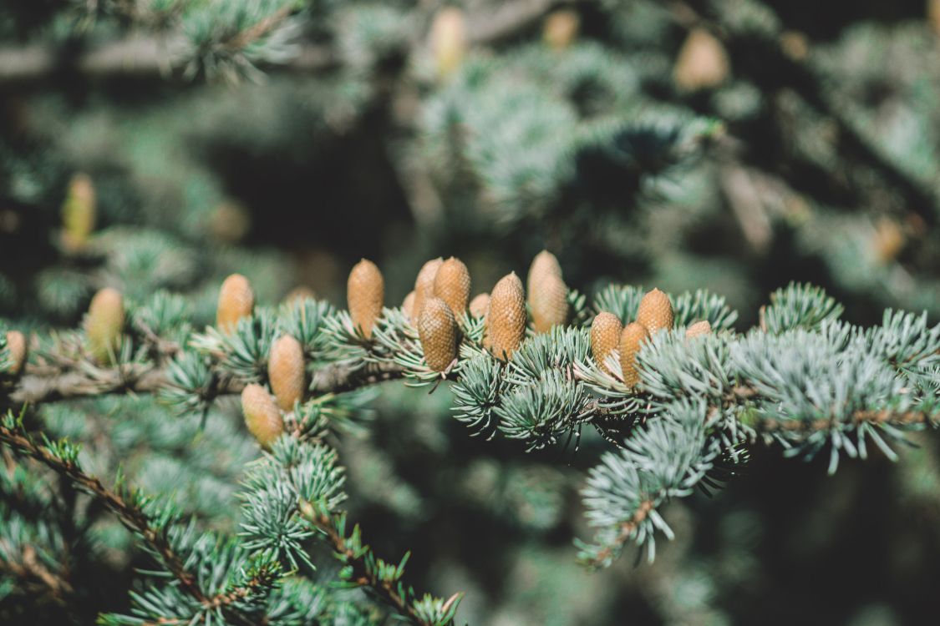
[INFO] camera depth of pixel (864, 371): 12.9 in
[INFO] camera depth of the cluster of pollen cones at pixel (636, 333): 14.4 in
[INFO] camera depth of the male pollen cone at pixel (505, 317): 15.4 in
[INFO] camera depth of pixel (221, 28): 21.2 in
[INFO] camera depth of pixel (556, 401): 14.1 in
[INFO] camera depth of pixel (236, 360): 16.8 in
